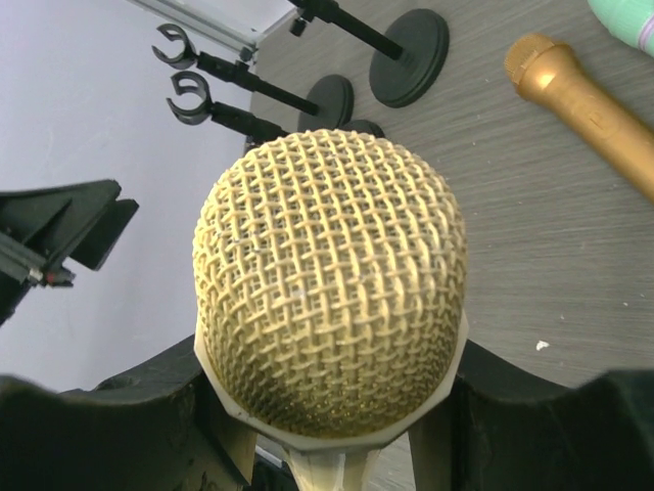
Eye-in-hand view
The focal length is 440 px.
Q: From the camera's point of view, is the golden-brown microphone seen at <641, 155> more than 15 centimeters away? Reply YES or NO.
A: YES
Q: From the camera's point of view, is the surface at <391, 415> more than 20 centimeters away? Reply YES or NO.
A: NO
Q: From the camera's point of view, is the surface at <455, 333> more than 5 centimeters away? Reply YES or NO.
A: YES
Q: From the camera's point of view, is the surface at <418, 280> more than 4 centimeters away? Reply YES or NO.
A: YES
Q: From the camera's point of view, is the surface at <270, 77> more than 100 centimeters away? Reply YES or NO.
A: NO
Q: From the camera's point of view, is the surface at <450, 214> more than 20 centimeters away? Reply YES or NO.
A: NO
